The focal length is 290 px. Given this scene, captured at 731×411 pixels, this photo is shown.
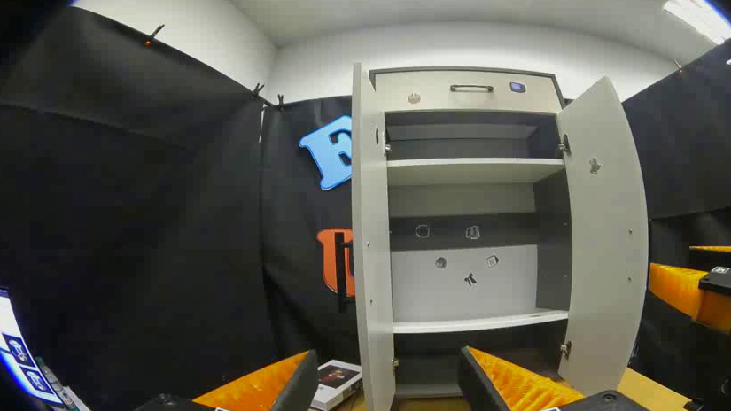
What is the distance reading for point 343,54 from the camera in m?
2.016

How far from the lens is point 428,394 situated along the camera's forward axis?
52.4 cm

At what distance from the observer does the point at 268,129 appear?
48.64 inches

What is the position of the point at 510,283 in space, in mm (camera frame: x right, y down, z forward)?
(450, 269, 766)

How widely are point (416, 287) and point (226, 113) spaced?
1033 millimetres

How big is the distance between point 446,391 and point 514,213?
62.8cm

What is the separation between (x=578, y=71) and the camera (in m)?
1.626

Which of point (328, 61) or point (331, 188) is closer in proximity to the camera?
point (331, 188)

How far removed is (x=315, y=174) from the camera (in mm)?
1142

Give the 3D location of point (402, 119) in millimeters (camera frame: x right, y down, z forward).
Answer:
(97, -273, 748)

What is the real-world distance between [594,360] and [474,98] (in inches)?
31.03

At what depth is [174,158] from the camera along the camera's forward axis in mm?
743

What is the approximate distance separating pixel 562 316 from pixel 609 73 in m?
2.681

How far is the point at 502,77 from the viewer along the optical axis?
683mm

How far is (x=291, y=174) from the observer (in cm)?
115.3

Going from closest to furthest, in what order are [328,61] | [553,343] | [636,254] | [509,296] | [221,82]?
1. [636,254]
2. [553,343]
3. [509,296]
4. [221,82]
5. [328,61]

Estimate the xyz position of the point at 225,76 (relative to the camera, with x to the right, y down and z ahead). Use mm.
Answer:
(-614, -638, 999)

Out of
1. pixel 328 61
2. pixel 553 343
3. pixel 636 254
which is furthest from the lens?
pixel 328 61

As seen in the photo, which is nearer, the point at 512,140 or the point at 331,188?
the point at 512,140

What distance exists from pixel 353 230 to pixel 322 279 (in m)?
0.712

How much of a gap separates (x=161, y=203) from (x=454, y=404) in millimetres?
1072

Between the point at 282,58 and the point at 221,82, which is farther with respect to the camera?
the point at 282,58

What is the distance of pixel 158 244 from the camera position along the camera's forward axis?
63.7cm
